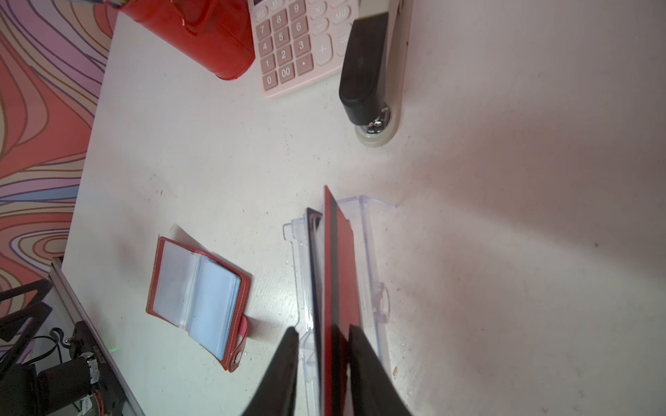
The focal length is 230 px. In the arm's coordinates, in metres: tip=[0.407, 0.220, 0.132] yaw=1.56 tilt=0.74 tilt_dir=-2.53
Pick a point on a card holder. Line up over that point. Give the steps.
Card holder: pixel (199, 288)
Going straight down, the gripper lands at: (381, 285)
Gap right in the image ≈ -0.223 m
Gap up in the image ≈ -0.022 m
Image right, in the arm's axes = (cos(yaw), sin(yaw)) = (cos(1.56), sin(1.56)) = (0.011, 1.000)
Image up, in the arm's axes = (-sin(yaw), cos(yaw)) = (-1.000, 0.011)
Move = gap right × image right + gap up × image up = -0.223 × (0.011, 1.000) + (-0.022) × (-1.000, 0.011) = (0.020, -0.223) m
Goal = tip + move = (0.407, 0.220) + (0.020, -0.223) = (0.427, -0.003) m
Length of the move = √(0.020² + (-0.223)²) = 0.224 m
Lined up already (within 0.02 m)? 0.224 ≥ 0.02, so no
